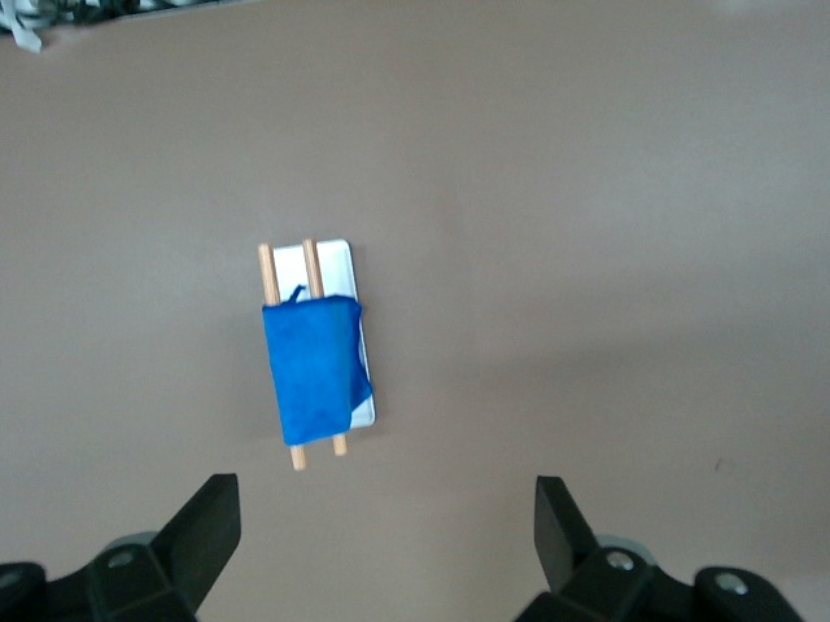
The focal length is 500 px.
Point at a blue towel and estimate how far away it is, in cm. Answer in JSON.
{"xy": [313, 336], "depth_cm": 53.1}
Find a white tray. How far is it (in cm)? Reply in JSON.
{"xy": [332, 252], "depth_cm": 63.5}
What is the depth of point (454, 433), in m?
0.665
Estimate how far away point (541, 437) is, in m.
0.666
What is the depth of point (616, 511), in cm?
67.5
